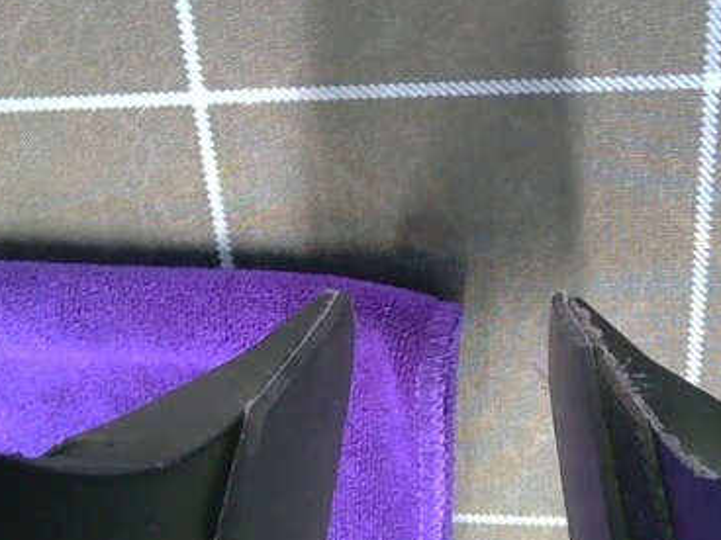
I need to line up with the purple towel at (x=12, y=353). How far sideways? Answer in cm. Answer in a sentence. Relative to the jaws, the side-to-side position of the purple towel at (x=12, y=353) is 10.1 centimetres left.
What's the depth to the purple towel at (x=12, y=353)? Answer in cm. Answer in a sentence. From the viewpoint of this photo, the purple towel at (x=12, y=353) is 17.6 centimetres away.
